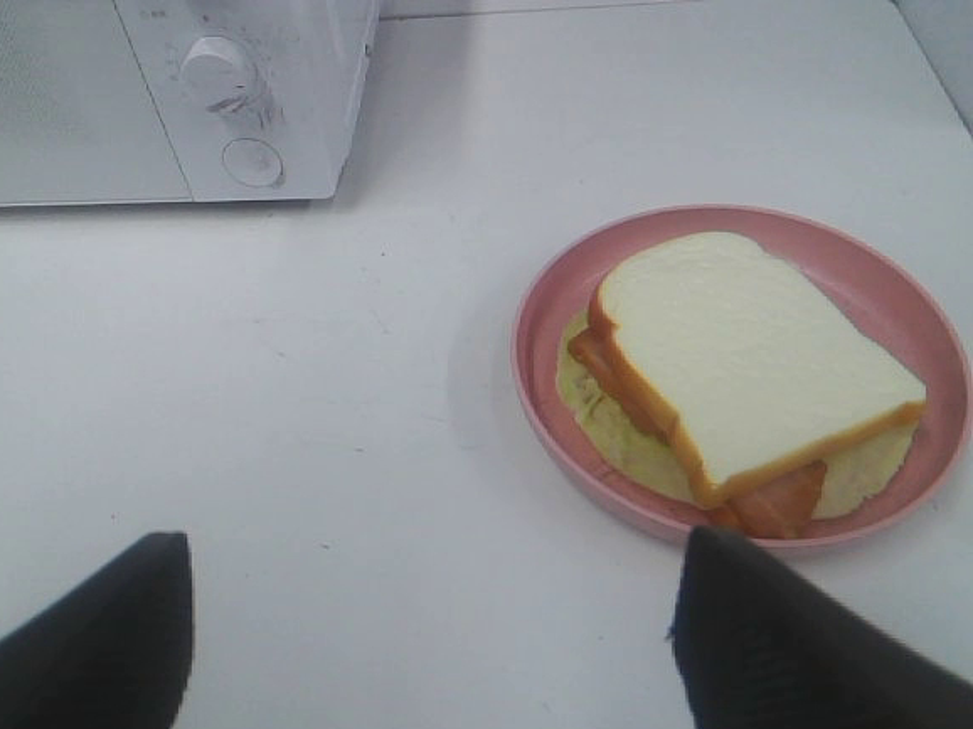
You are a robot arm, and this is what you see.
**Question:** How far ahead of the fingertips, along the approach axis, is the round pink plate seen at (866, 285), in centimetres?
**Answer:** 32.1

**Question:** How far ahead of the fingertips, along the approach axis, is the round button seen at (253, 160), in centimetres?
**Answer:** 42.2

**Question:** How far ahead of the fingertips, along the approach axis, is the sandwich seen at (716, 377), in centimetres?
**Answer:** 24.1

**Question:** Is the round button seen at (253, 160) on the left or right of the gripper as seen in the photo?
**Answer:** left

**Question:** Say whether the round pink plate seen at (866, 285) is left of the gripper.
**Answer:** No.

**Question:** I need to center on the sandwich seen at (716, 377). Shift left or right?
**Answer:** right

